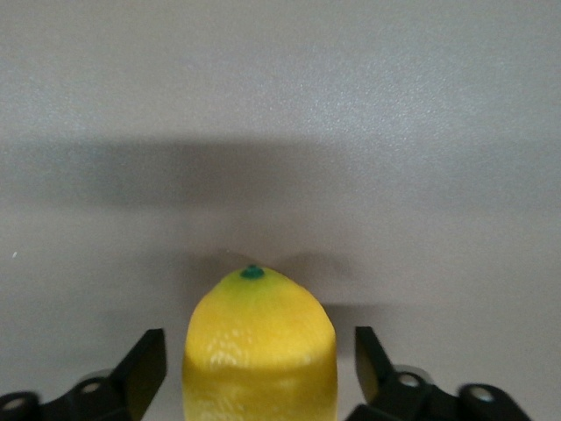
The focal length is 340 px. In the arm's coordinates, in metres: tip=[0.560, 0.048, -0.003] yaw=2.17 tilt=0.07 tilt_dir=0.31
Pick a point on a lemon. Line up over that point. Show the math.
Lemon: at (259, 351)
Going straight down, the gripper lands at: (260, 335)
Offset right in the image ≈ 0.003 m
Offset up in the image ≈ 0.021 m (as if seen from straight overhead; perspective puts the point's pixel below the landing spot)
Image right, in the arm's axes = (cos(yaw), sin(yaw)) = (cos(2.17), sin(2.17)) = (-0.564, 0.826)
Image up, in the arm's axes = (-sin(yaw), cos(yaw)) = (-0.826, -0.564)
Move = offset right × image right + offset up × image up = 0.003 × (-0.564, 0.826) + 0.021 × (-0.826, -0.564) = (-0.019, -0.009) m
Goal = tip + move = (0.560, 0.048) + (-0.019, -0.009) = (0.541, 0.039) m
Length of the move = √((-0.019)² + (-0.009)²) = 0.021 m
Lined up before the move (within 0.02 m)? 0.021 ≥ 0.02, so no
